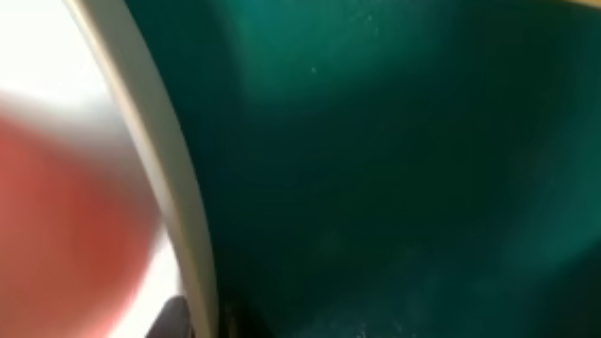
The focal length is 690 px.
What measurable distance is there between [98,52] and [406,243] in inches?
1.81

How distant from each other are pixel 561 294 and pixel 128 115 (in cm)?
5.7

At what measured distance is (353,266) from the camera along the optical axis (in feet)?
0.312

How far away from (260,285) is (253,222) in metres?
0.010

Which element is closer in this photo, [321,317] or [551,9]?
[551,9]

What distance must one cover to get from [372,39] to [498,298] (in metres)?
0.037

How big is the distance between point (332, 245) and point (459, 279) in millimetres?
16

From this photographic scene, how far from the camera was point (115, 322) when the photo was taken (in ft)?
0.347

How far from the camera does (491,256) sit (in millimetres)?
89

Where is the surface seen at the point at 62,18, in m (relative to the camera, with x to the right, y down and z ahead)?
(-0.031, -0.019, 0.085)

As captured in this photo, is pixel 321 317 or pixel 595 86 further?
pixel 321 317

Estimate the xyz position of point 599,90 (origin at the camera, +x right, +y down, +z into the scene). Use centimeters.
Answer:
(3.1, -0.9, 7.7)

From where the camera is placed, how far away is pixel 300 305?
0.328ft

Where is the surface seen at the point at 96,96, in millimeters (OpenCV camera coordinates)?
(-27, -10, 89)

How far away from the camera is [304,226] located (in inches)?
3.69

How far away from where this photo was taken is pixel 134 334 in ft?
0.348

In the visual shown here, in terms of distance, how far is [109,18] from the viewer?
0.083 m

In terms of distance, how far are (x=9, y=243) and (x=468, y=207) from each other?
65 mm

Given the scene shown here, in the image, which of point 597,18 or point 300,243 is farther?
point 300,243

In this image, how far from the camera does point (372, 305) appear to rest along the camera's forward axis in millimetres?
97

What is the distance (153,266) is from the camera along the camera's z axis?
0.328ft
